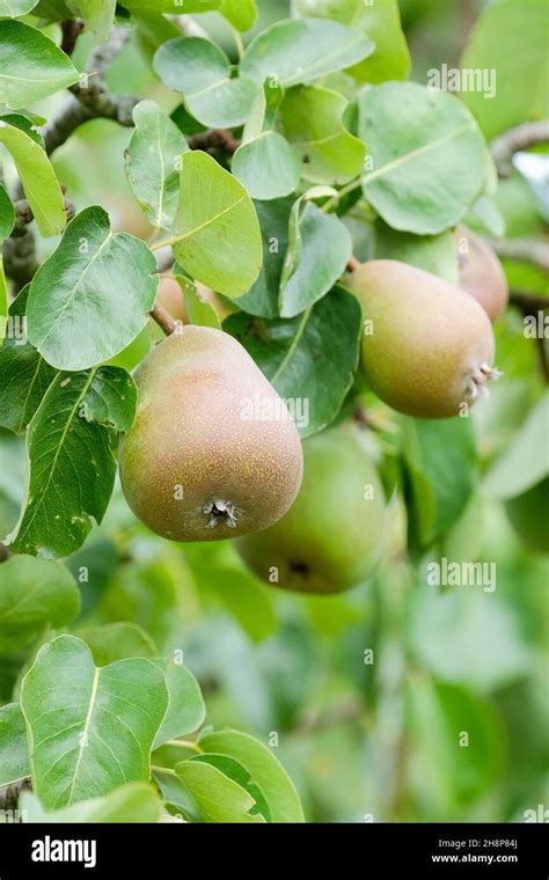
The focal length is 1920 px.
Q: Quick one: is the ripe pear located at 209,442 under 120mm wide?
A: yes
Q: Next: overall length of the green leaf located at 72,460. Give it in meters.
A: 0.069m or so.
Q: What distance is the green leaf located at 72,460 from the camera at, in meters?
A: 0.674m, roughly.
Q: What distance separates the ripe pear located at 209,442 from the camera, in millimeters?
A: Approximately 639mm.
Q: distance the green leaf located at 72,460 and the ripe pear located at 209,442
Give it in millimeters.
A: Estimated: 61mm.
